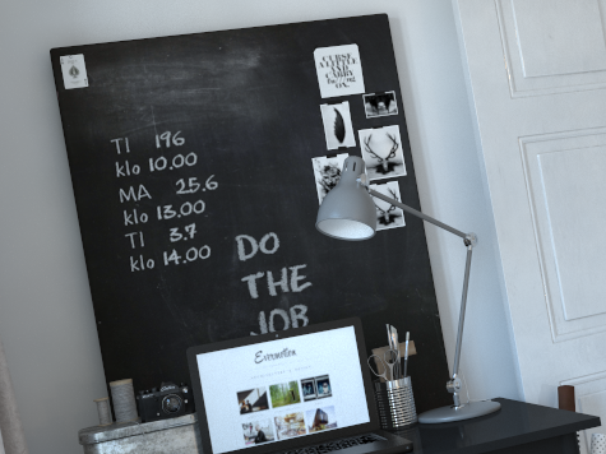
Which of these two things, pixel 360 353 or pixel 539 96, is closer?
pixel 360 353

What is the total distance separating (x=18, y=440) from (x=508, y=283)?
1.37 metres

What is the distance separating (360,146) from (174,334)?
0.75 meters

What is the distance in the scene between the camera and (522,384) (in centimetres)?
316

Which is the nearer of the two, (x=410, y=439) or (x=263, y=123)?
(x=410, y=439)

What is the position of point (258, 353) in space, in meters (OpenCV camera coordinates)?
(-0.11, 0.32, 2.82)

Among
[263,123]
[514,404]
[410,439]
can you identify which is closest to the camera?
[410,439]

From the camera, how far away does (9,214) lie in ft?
10.2

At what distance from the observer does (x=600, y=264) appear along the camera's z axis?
3290 millimetres

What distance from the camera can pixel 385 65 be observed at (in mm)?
3282

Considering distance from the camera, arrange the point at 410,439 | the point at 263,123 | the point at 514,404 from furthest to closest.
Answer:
the point at 263,123, the point at 514,404, the point at 410,439

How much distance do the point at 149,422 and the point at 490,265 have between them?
116cm

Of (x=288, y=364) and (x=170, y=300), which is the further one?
(x=170, y=300)

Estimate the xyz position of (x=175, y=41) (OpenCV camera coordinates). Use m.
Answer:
(-0.35, -0.51, 3.17)

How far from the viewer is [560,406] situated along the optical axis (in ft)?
10.3

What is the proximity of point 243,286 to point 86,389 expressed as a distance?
19.8 inches

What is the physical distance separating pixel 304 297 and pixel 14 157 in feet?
2.84

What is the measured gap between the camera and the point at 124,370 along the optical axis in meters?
3.07

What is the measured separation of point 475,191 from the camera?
3.36 m

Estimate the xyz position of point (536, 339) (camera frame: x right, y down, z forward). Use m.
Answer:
(0.67, 0.32, 3.19)

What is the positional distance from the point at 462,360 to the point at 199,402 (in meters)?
0.90

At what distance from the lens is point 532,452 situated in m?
2.58

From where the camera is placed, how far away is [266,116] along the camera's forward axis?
3203 millimetres
